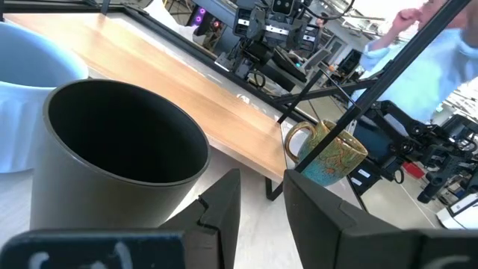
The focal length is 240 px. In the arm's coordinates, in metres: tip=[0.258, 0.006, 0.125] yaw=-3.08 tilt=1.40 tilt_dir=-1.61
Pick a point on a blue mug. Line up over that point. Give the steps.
Blue mug: pixel (40, 66)
Spot straight below the gripper: below the picture
Gap right in the picture ≈ -0.169 m
Gap up in the picture ≈ 0.131 m
Picture right, in the arm's axes = (cos(yaw), sin(yaw)) = (cos(-3.08), sin(-3.08)) = (-0.998, -0.062)
Picture up, in the arm's axes = (-sin(yaw), cos(yaw)) = (0.062, -0.998)
Move = gap right * picture right + gap up * picture up = -0.169 * (-0.998, -0.062) + 0.131 * (0.062, -0.998) = (0.177, -0.120) m
Goal = tip + move = (0.258, 0.006) + (0.177, -0.120) = (0.435, -0.114) m
Length of the move = sqrt(0.177^2 + (-0.120)^2) = 0.214 m
Already lined up (within 0.02 m)? 0.214 >= 0.02, so no
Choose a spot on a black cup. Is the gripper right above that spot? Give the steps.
Black cup: pixel (123, 154)
Spot straight below the gripper: below the picture
Gap right in the picture ≈ -0.064 m
Gap up in the picture ≈ 0.043 m
Picture right, in the arm's axes = (cos(yaw), sin(yaw)) = (cos(-3.08), sin(-3.08)) = (-0.998, -0.062)
Picture up, in the arm's axes = (-sin(yaw), cos(yaw)) = (0.062, -0.998)
Move = gap right * picture right + gap up * picture up = -0.064 * (-0.998, -0.062) + 0.043 * (0.062, -0.998) = (0.067, -0.039) m
Goal = tip + move = (0.258, 0.006) + (0.067, -0.039) = (0.325, -0.033) m
Length of the move = sqrt(0.067^2 + (-0.039)^2) = 0.078 m
Lined up (within 0.02 m)? 0.078 >= 0.02, so no
